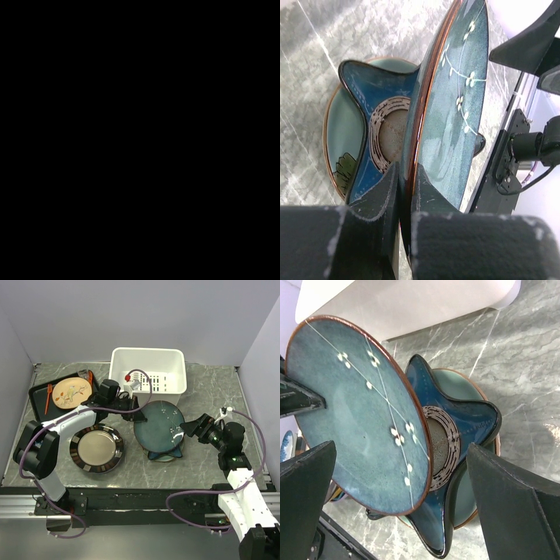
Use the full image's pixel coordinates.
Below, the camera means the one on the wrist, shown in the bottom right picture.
Prompt: left or right for the navy star-shaped plate seen at (461, 432)
Response: right

Prompt: How much further along its pointing direction must the tool tip go to reach the level of the navy star-shaped plate seen at (461, 432)?
Response: ~6.8 cm

